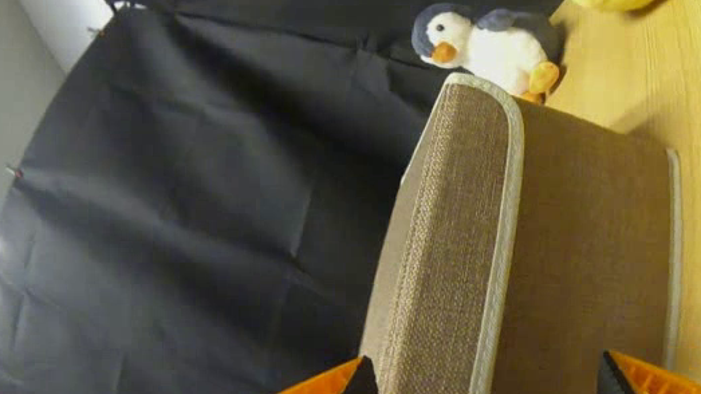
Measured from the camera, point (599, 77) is 39.9 centimetres away.
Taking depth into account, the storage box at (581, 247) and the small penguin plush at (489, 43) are 41.3 centimetres apart.
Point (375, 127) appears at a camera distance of 106.8 centimetres.
